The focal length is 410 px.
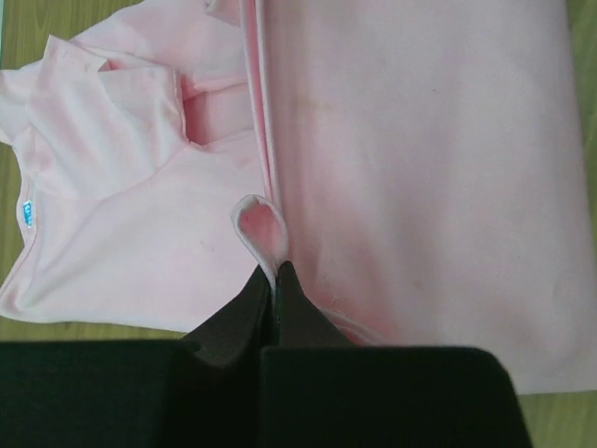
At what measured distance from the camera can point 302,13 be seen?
0.600 feet

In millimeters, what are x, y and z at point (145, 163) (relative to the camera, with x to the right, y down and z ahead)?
(-95, -38, 252)

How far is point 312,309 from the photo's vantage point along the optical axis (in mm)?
98

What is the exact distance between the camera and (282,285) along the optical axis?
0.117 m

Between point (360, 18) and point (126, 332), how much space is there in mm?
262

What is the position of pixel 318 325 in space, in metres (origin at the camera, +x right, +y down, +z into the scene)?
(0.004, 0.022, 0.088)

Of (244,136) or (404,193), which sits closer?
(404,193)

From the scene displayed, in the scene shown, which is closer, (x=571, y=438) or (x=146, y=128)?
(x=571, y=438)

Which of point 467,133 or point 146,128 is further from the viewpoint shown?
point 146,128

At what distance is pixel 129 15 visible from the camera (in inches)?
10.60

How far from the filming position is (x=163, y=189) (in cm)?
25.0

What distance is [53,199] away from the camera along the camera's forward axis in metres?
0.292

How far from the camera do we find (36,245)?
0.298m

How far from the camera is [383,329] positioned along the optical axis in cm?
17.8

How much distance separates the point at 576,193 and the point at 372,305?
92 millimetres

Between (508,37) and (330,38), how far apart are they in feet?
0.241

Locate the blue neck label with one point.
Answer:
(27, 214)

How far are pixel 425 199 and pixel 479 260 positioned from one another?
1.30 inches
